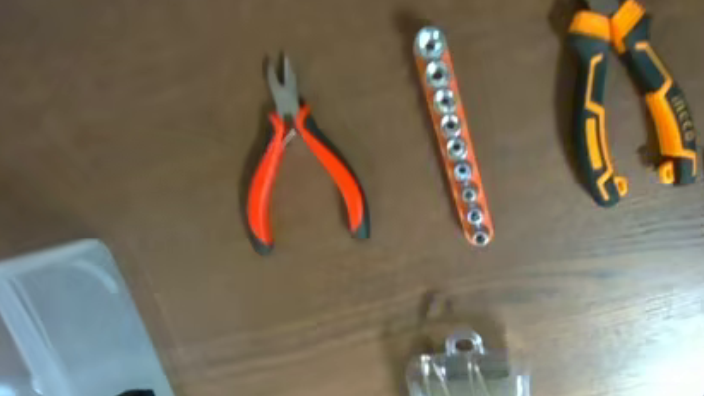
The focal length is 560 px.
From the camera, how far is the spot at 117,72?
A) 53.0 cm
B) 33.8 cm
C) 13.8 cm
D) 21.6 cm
B

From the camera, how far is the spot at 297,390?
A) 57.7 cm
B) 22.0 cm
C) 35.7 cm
C

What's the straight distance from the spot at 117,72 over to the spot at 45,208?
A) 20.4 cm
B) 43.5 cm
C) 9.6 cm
C

